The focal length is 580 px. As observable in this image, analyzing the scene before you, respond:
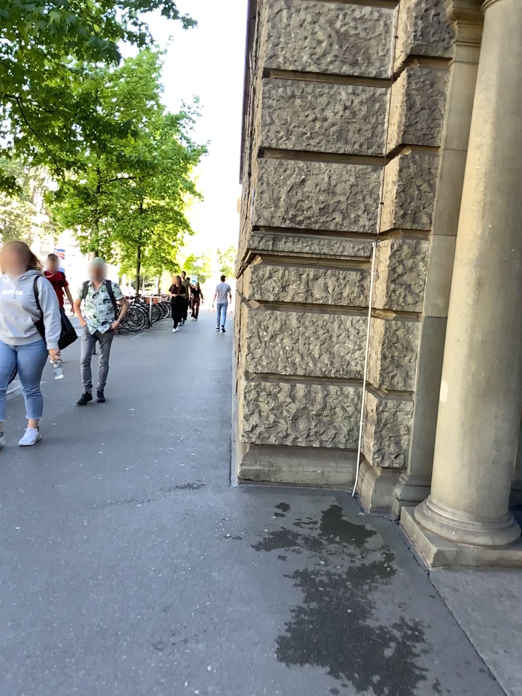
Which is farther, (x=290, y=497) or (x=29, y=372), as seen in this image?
(x=29, y=372)

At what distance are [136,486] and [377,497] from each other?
162 cm

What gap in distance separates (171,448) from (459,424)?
249cm

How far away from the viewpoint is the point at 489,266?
116 inches

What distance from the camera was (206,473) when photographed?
427cm

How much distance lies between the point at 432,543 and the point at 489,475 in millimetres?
476

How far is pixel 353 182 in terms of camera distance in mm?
3934

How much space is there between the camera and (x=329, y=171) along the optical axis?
392 cm

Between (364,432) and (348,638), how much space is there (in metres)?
1.72

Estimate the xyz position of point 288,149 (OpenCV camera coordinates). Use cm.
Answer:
(17, -132, 388)

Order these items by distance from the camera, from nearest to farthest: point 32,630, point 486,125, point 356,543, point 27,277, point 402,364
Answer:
1. point 32,630
2. point 486,125
3. point 356,543
4. point 402,364
5. point 27,277

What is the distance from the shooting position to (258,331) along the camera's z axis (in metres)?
4.00

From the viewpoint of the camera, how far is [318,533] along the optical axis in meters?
3.38

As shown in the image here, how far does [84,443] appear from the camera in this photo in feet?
15.7

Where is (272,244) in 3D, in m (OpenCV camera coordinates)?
(0.07, -0.69, 3.93)

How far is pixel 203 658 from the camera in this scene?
2205mm

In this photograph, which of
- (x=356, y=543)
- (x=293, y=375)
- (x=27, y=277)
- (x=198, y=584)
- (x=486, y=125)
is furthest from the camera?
(x=27, y=277)

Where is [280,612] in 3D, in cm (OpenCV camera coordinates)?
(8, 117, 255)

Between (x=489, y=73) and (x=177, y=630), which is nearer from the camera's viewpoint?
(x=177, y=630)

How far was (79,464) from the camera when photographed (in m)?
4.24

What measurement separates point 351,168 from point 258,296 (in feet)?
3.50

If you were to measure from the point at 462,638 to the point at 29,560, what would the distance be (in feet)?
6.65

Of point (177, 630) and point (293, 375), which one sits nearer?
point (177, 630)
